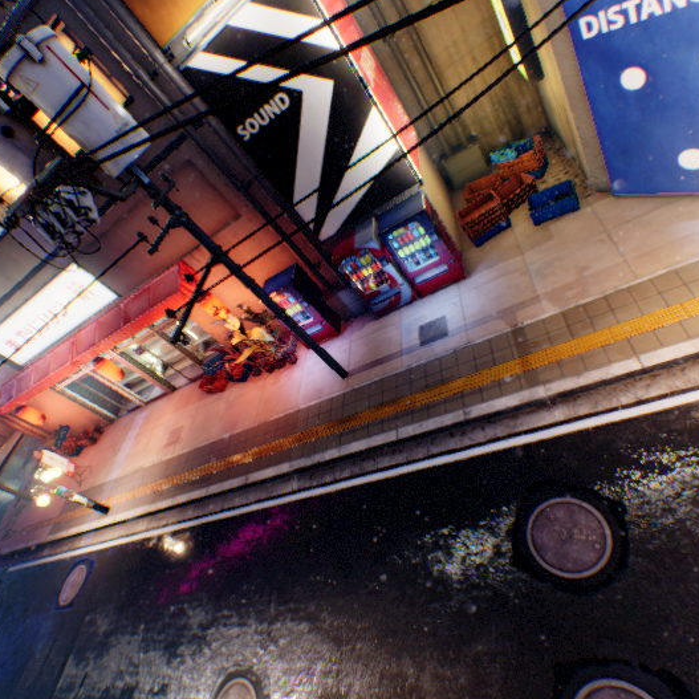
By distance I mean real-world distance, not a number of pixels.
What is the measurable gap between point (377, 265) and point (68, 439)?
14.9 metres

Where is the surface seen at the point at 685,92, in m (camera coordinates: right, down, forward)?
(4.98, -3.82, 6.39)

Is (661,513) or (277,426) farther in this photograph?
(277,426)

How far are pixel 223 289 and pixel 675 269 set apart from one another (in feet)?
32.7

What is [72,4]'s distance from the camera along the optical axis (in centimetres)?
693

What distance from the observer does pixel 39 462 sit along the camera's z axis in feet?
64.7

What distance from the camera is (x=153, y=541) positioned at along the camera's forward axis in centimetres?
1111

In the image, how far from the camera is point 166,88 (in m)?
8.09

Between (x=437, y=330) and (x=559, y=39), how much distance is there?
18.0ft

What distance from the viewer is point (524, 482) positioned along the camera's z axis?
257 inches

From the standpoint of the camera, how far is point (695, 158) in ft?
23.1

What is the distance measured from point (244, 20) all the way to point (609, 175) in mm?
7230

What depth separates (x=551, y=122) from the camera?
425 inches

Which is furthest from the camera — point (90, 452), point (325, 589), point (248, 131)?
point (90, 452)

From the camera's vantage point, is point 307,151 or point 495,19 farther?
point 495,19

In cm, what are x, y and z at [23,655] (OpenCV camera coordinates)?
(-889, 834, 1141)

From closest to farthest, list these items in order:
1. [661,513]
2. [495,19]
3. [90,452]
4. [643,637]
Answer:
1. [643,637]
2. [661,513]
3. [495,19]
4. [90,452]

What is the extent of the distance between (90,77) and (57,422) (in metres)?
16.2

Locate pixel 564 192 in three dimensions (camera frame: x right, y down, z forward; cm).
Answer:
(475, -347, 949)

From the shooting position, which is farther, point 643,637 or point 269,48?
point 269,48

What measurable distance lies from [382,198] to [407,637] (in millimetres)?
8082

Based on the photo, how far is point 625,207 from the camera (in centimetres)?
840

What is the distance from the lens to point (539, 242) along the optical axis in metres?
9.21
